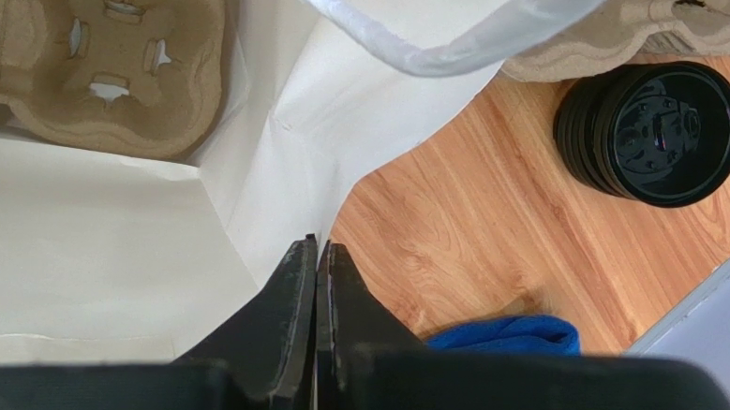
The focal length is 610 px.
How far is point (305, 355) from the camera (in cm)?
8.3
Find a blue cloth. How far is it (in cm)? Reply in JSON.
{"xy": [542, 334], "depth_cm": 42.9}
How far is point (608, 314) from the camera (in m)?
0.484
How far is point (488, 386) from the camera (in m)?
0.033
